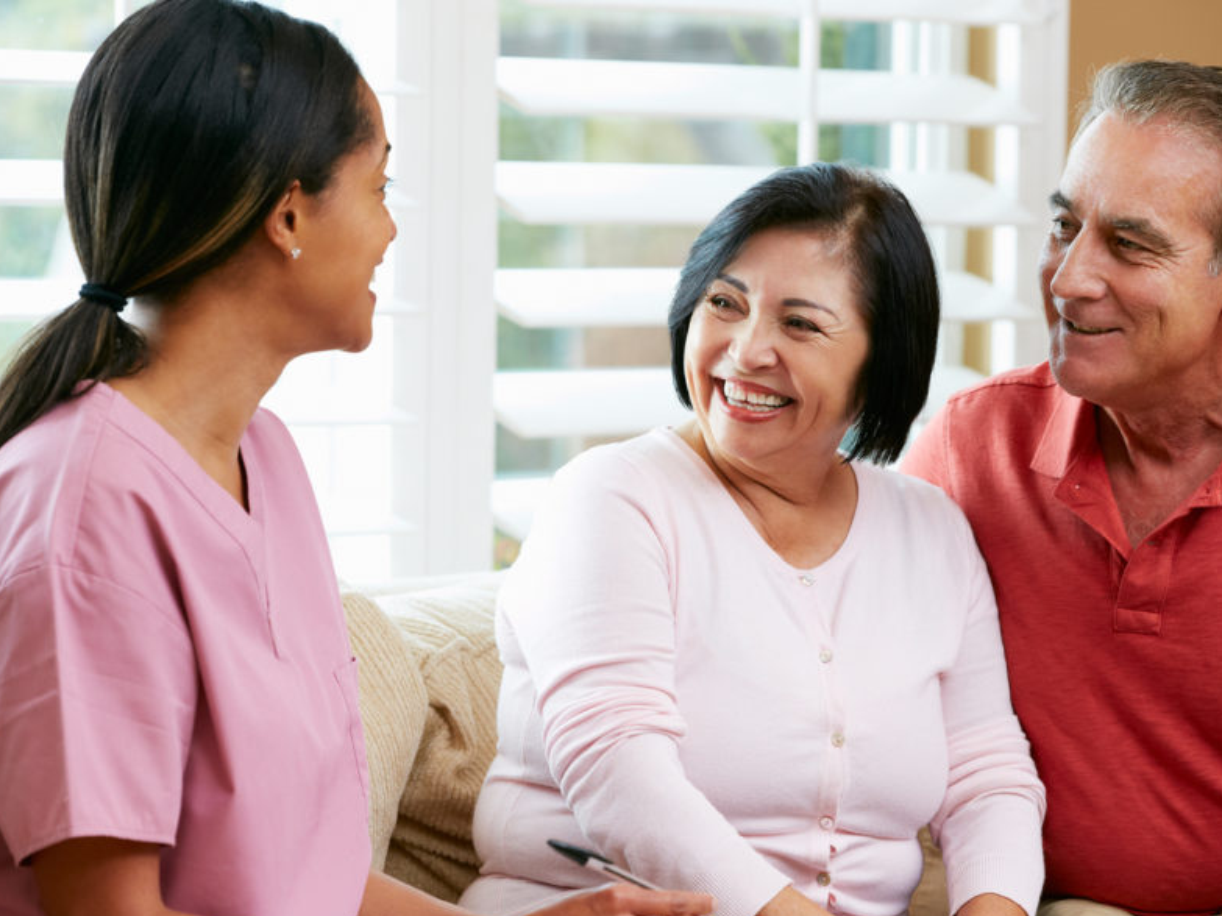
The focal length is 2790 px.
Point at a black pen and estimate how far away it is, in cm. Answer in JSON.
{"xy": [607, 868], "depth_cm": 201.7}
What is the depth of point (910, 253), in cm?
244.3
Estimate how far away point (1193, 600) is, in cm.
247.0
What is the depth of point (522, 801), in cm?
237.0
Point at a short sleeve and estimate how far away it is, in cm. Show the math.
Position in the image: (74, 709)
Opposite edges: (39, 568), (110, 837)
Size in the image = √((110 - 39)² + (837 - 568)²) = 278 px
Physical size ≈ 18.1 cm
Depth = focal length · physical size / size in the image = 2790 · 18.1 / 278 = 181.7 cm
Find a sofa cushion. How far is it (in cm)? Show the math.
Position in the image: (448, 731)
Opposite edges: (436, 893), (461, 581)
Size in the image = √((461 - 436)² + (893 - 581)²) = 313 px
Physical size ≈ 29.2 cm
Depth = focal length · physical size / size in the image = 2790 · 29.2 / 313 = 260.3 cm
